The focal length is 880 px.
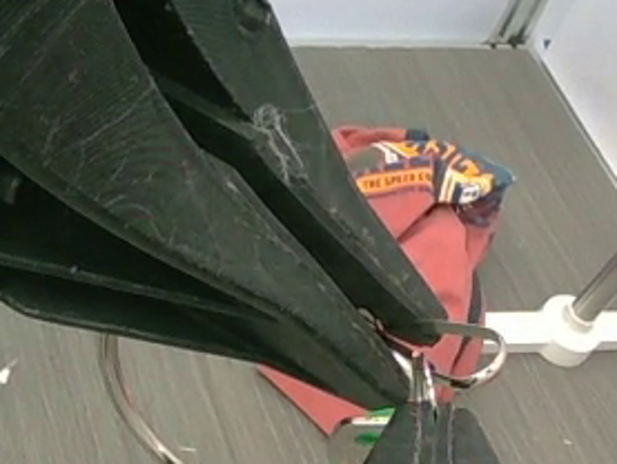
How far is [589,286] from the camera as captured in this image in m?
0.679

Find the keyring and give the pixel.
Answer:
(121,409)

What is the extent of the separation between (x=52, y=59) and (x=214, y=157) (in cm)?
4.0

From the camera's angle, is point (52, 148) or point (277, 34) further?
point (277, 34)

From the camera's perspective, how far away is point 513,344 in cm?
70.4

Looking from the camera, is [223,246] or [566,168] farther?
[566,168]

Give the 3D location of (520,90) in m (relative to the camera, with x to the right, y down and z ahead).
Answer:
(0.233, -0.155, 0.956)

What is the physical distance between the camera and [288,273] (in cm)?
13.9

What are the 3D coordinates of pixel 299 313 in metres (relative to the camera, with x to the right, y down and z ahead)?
(-0.001, 0.013, 0.142)

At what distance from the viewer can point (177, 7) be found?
114mm

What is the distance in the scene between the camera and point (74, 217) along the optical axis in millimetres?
151

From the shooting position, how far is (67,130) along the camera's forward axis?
0.104 m

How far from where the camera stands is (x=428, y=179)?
0.644 metres

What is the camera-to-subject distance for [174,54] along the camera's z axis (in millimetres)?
123

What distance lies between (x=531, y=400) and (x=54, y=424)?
14.10 inches

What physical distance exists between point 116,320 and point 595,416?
0.608 m

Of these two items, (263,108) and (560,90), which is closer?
(263,108)

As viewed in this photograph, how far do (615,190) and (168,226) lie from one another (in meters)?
0.839
